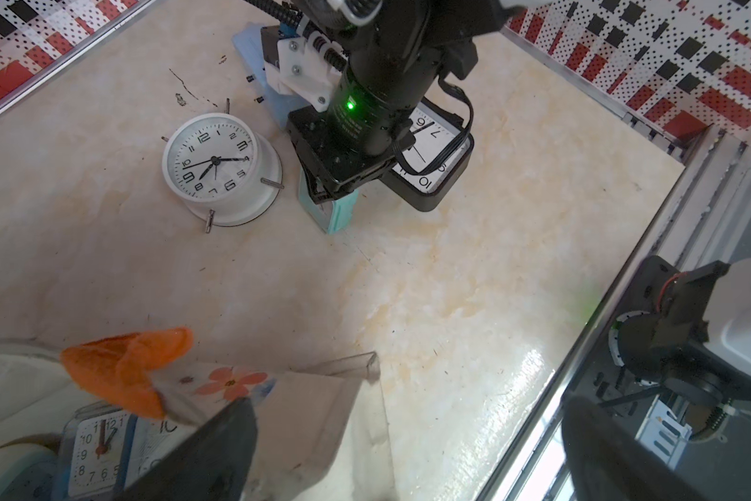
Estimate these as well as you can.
Along where the gripper points, the separation between its tips and the round clock at (218, 164) is 0.286 m.
The lateral offset of the round clock at (218, 164) from the gripper fingertips is 0.209 m left.
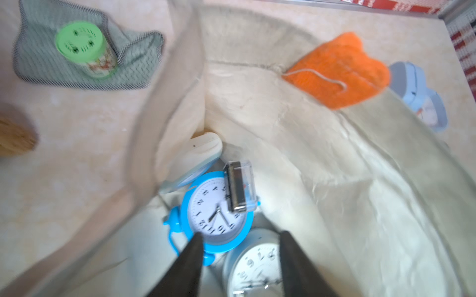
Along where the gripper points, the separation between its tips and the grey-green cloth at (57, 68) is 0.264 m.
The lateral offset of the white alarm clock at (252, 265) from the gripper fingertips is 0.016 m right.
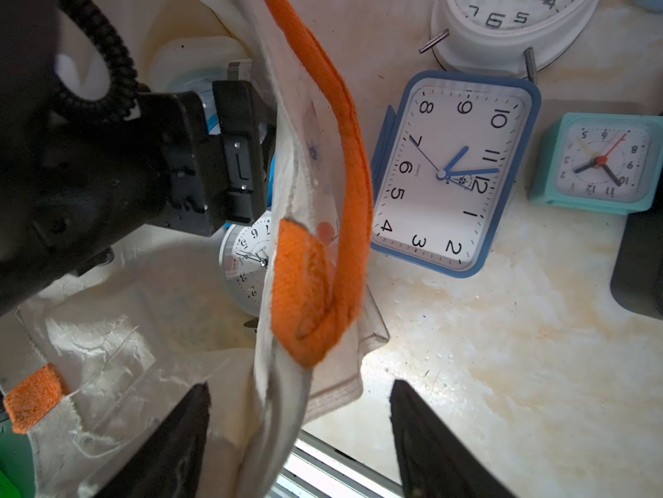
Along where the gripper points, the separation between its tips and the white round clock at (494, 28) is 0.198 m.
The lateral offset of the white round clock at (494, 28) from the gripper fingertips is 0.152 m right.
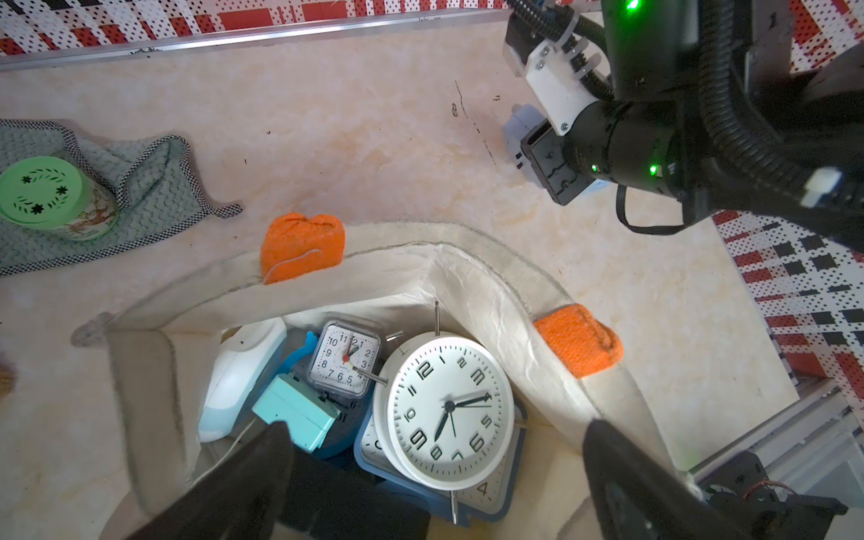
Along where the gripper points, the separation between its tips and the round white alarm clock at (442, 409) is 0.105 m.
The lateral offset of the round white alarm clock at (442, 409) from the gripper fingertips is 0.005 m right.
